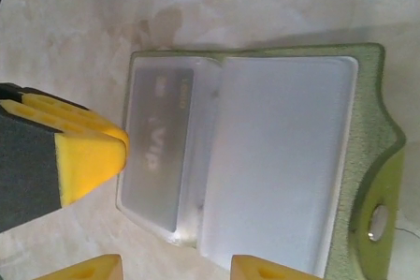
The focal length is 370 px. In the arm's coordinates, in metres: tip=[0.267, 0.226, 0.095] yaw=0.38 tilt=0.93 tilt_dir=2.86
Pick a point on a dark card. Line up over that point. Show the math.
Dark card: pixel (157, 140)
Where the gripper would land: (306, 233)
Offset right in the picture ≈ -0.089 m
Offset up in the picture ≈ 0.039 m
Picture right, in the arm's axes = (cos(yaw), sin(yaw)) = (cos(0.38), sin(0.38)) = (0.929, 0.371)
Picture up, in the arm's axes = (-sin(yaw), cos(yaw)) = (-0.371, 0.929)
Move = offset right × picture right + offset up × picture up = -0.089 × (0.929, 0.371) + 0.039 × (-0.371, 0.929) = (-0.097, 0.003) m
Target = tip + move = (0.267, 0.226) + (-0.097, 0.003) = (0.170, 0.229) m
Length of the move = √((-0.097)² + 0.003²) = 0.097 m
Lined up to begin with (within 0.02 m)? 0.097 ≥ 0.02, so no
